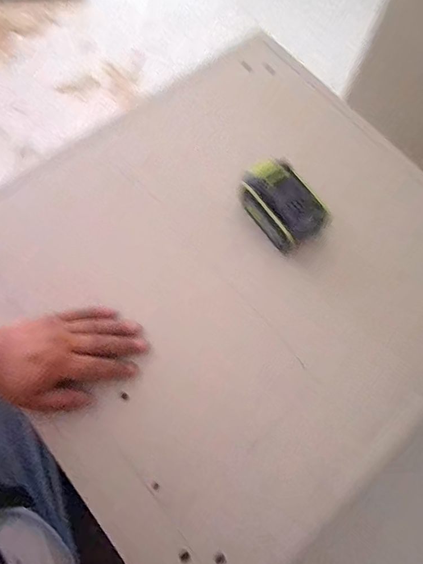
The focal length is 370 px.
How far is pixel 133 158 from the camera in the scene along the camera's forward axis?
0.664 meters

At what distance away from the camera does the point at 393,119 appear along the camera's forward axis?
0.703 metres

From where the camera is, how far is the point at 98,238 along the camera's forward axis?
27.54 inches

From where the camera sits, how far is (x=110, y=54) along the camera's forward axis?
107.3 cm

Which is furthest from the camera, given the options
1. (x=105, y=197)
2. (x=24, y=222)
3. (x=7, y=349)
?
(x=105, y=197)

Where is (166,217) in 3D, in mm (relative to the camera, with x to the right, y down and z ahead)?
(-88, -127, 738)

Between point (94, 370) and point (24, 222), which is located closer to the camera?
point (94, 370)

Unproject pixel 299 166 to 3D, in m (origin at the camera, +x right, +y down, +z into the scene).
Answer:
(0.168, -0.221, 0.708)

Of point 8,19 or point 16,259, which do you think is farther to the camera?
point 8,19

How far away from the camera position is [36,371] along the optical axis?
1.378ft

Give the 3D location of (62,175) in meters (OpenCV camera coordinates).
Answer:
(-0.237, -0.170, 0.609)

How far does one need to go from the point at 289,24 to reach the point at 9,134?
5.166 ft

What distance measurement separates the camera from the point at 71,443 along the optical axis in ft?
1.439

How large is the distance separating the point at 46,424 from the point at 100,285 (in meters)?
0.333

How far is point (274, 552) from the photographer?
0.403 metres

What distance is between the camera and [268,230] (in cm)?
50.6

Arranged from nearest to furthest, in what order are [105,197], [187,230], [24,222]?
1. [24,222]
2. [105,197]
3. [187,230]

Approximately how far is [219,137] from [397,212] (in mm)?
346

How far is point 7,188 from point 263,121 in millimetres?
439

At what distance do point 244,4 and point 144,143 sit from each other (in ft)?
5.993

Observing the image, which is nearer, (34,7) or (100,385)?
(100,385)

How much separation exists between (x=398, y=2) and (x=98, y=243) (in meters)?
0.660

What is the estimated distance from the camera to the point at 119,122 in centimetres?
61.7
